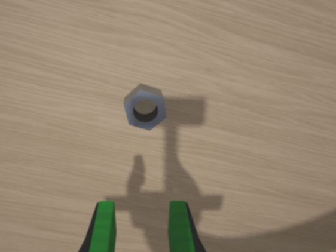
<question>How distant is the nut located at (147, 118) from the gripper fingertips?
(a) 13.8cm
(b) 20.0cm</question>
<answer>a</answer>
